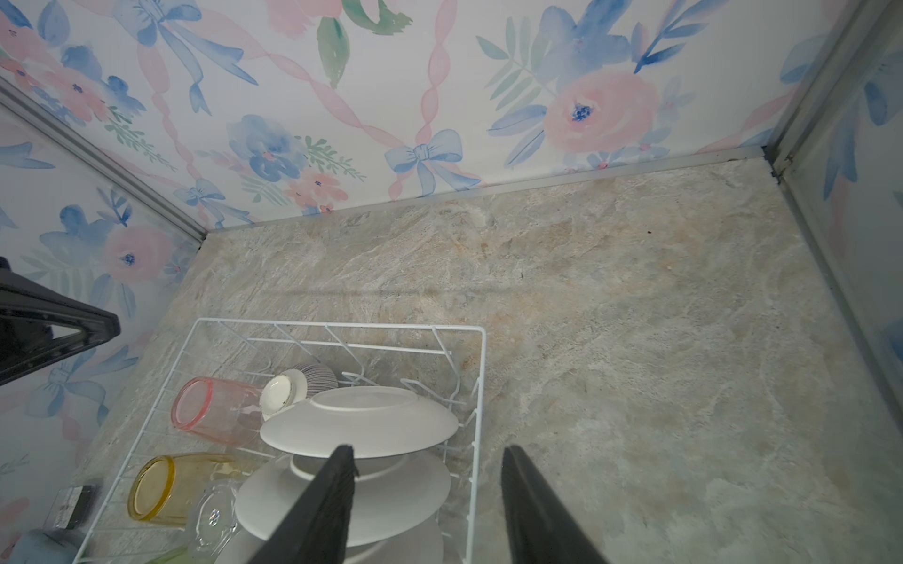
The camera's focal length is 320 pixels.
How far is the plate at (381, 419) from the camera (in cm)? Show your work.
Real span: about 18.2 cm
Edge pixels: (265, 422), (458, 422)
Span in pixels = 458 - 265 = 193 px
Distance = focal length * real span / span in pixels = 320 * 18.2 / 193 = 30.2 cm
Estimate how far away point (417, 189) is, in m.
0.627
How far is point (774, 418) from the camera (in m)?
0.296
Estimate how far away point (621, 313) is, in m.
0.387
